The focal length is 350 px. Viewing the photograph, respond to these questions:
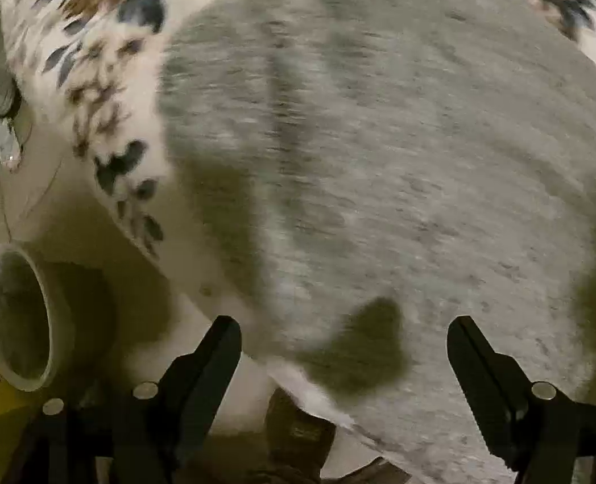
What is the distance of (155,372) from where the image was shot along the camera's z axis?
0.632 metres

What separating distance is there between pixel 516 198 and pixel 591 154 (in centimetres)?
6.3

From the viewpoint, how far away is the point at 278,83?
0.510 feet

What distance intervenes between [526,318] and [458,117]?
103mm

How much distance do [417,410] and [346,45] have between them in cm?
17.6

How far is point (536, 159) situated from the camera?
0.144 metres

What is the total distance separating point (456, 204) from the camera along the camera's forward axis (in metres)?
0.147

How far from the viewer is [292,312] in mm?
153

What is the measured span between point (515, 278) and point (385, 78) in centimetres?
11.4

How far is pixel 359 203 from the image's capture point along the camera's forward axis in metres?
0.150

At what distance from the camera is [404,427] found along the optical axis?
0.469ft

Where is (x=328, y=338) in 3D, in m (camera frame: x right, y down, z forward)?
(0.013, 0.042, 0.151)

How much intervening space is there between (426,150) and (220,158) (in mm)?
95

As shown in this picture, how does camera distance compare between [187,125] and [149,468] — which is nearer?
[149,468]

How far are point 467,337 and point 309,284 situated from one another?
0.244 ft

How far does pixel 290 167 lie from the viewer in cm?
15.4

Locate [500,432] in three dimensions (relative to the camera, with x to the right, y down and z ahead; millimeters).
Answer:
(46, 46, 65)

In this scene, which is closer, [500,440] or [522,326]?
[500,440]

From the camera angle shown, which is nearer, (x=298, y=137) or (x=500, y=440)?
(x=500, y=440)

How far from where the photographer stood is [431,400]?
5.51 inches

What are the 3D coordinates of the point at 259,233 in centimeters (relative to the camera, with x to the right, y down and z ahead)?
(-1.7, -0.4, 15.6)
